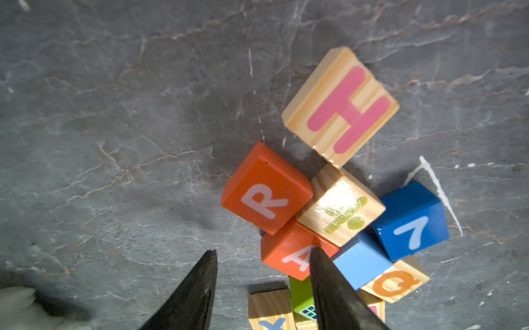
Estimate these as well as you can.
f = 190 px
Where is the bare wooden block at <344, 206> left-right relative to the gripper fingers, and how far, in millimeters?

right: 36 millimeters

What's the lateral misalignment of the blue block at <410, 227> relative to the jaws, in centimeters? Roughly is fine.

right: 7 centimeters

